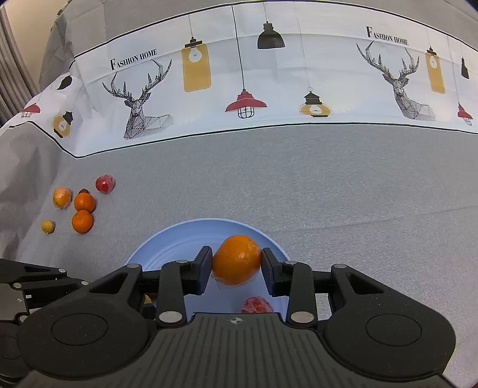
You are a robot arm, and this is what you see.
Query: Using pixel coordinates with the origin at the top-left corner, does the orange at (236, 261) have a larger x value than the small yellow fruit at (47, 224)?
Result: Yes.
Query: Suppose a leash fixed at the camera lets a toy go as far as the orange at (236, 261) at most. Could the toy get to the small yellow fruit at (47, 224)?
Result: No.
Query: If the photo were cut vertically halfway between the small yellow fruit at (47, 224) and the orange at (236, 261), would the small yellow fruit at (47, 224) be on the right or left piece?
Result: Left.
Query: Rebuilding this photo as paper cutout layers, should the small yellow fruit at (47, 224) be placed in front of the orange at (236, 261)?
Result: No.
